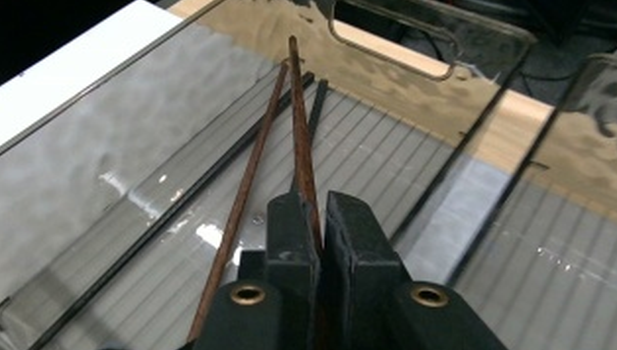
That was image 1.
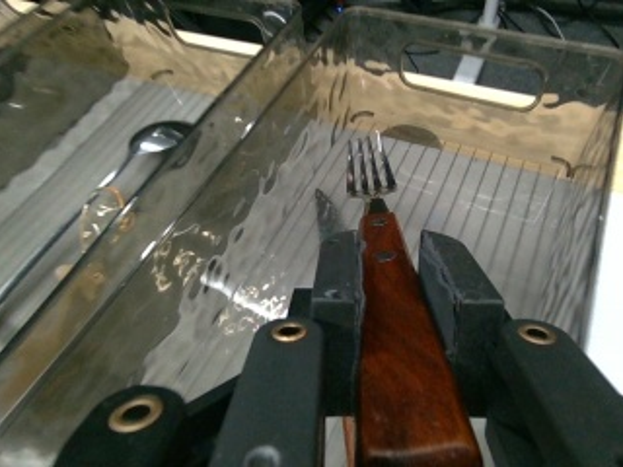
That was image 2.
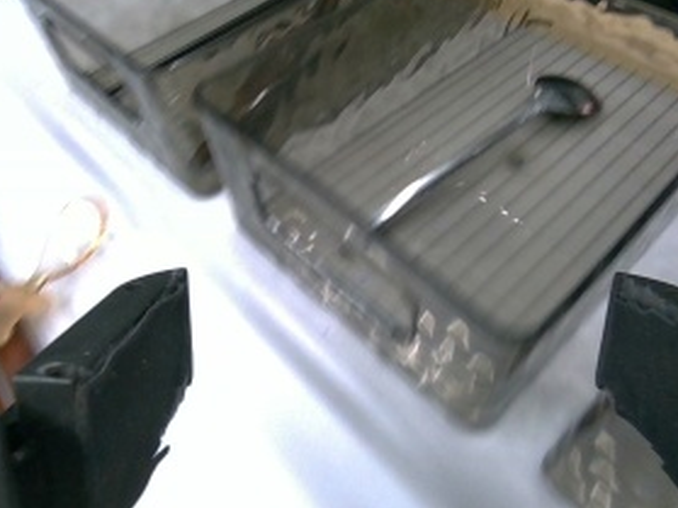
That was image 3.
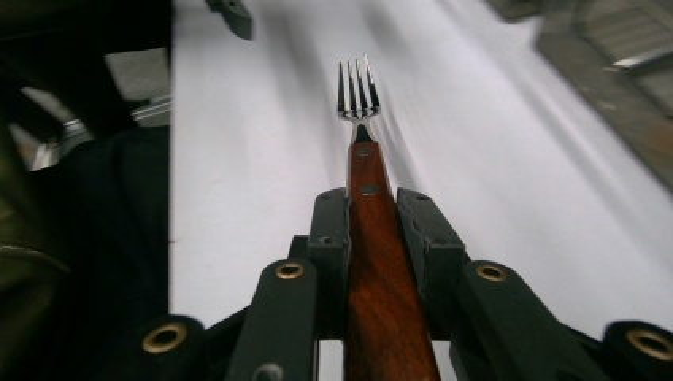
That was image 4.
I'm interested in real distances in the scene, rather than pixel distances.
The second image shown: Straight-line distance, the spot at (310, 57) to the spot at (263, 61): 1 inch.
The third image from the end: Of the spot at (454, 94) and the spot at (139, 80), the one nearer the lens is the spot at (454, 94).
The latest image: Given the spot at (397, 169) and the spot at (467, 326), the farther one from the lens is the spot at (397, 169).
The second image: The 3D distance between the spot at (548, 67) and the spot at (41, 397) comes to 11 inches.
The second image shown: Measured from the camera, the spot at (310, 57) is 9 inches away.
